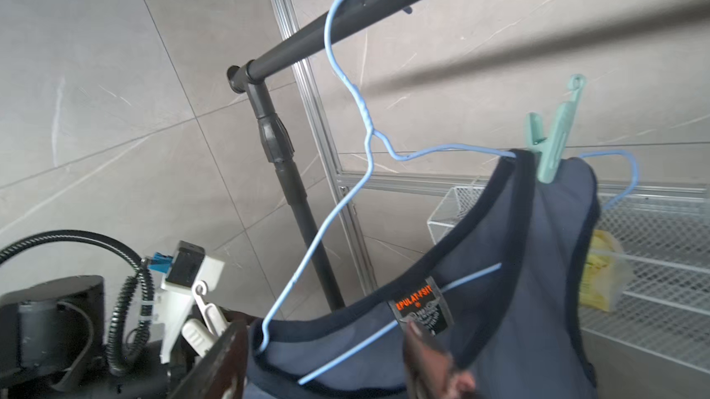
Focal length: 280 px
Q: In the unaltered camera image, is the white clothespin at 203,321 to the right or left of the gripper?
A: left
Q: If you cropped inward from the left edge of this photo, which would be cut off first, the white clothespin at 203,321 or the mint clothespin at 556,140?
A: the white clothespin
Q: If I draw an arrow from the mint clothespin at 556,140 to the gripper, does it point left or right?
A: left
